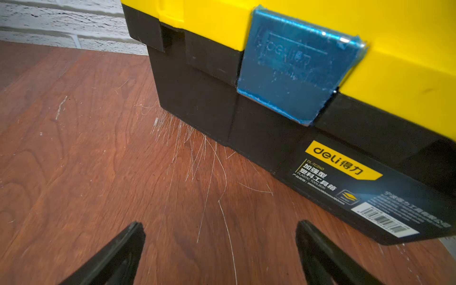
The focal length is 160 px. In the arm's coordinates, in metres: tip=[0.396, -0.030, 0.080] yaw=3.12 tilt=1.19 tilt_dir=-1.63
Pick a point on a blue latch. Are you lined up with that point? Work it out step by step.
Blue latch: pixel (300, 57)
Spot straight below the gripper: (213, 252)
Offset right in the picture ≈ 0.041 m
Offset up in the picture ≈ 0.078 m
Picture right, in the arm's axes = (cos(yaw), sin(yaw)) = (cos(3.12), sin(3.12)) = (-1.000, 0.022)
Picture up, in the arm's axes = (-sin(yaw), cos(yaw)) = (-0.022, -1.000)
Move = offset right × picture right + offset up × picture up = 0.041 × (-1.000, 0.022) + 0.078 × (-0.022, -1.000) = (-0.043, -0.077) m
Target = tip + move = (0.396, -0.030) + (-0.043, -0.077) = (0.353, -0.107) m
Length of the move = √((-0.043)² + (-0.077)²) = 0.088 m
Lined up (within 0.02 m)? 0.088 ≥ 0.02, so no
